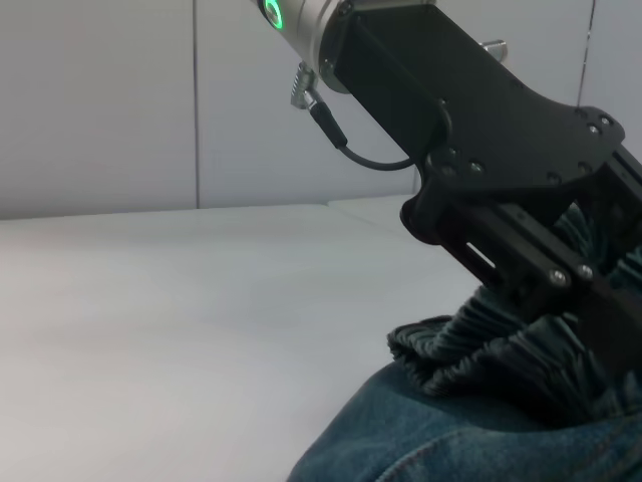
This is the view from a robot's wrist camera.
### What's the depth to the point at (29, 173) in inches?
30.3 in

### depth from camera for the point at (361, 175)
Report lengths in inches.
39.3 in

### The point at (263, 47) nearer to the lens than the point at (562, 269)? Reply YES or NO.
NO

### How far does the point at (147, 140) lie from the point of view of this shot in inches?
32.1 in

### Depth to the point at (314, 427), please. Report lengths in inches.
13.8 in

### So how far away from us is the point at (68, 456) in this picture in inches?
12.4 in

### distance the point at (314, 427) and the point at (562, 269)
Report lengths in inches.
7.7 in

